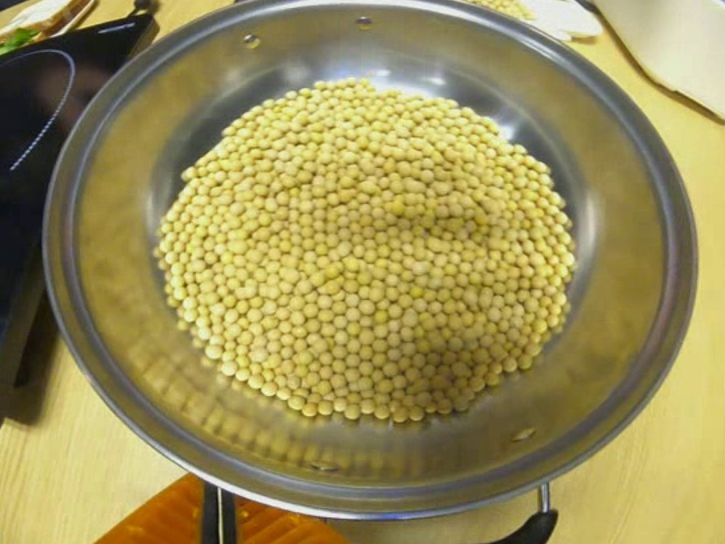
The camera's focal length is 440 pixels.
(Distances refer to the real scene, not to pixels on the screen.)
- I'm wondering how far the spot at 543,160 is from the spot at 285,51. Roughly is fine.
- 16 centimeters.
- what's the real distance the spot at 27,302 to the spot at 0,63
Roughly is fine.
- 29 centimeters.
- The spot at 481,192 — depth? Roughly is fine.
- 20 centimeters.
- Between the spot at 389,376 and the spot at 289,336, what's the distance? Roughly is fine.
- 5 centimeters.
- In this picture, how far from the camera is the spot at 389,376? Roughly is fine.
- 17 centimeters.
